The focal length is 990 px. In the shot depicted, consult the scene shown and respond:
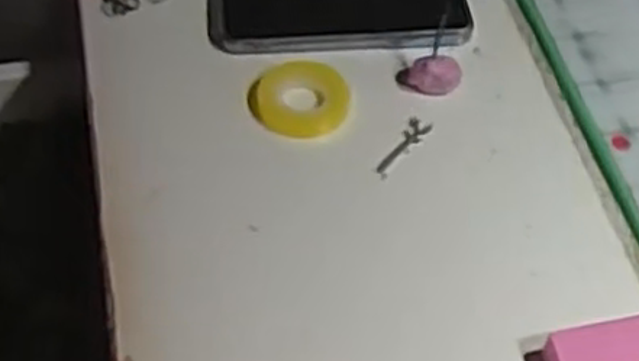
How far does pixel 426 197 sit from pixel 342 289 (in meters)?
0.072

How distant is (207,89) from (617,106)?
8.98 inches

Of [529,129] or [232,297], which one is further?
[529,129]

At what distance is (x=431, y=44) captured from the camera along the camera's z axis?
0.573 meters

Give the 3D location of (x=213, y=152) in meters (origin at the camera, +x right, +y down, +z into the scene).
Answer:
(-0.055, -0.014, 0.524)

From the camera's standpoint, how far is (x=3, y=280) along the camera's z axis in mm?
584

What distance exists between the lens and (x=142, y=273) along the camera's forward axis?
47.2cm

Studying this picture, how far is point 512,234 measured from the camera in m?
0.494

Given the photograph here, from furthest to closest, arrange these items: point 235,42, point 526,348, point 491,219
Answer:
point 235,42, point 491,219, point 526,348

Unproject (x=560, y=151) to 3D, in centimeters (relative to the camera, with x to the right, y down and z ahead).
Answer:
(13.0, -1.6, 53.2)

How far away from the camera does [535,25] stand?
23.29 inches

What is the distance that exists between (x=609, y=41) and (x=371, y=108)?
5.81 inches

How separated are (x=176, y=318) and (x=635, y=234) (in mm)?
232

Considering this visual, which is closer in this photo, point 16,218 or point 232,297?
point 232,297

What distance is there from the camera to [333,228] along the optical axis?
49.3 cm

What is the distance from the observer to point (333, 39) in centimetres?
56.8

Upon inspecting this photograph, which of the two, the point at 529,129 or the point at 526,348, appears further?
the point at 529,129

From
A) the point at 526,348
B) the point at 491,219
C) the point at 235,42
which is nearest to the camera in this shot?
the point at 526,348

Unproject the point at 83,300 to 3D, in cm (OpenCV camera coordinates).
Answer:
(-13.3, 6.8, 56.4)

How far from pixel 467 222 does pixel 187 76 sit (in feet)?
0.594

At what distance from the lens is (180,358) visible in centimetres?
44.6

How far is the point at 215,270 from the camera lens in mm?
475

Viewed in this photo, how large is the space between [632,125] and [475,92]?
8.8 centimetres
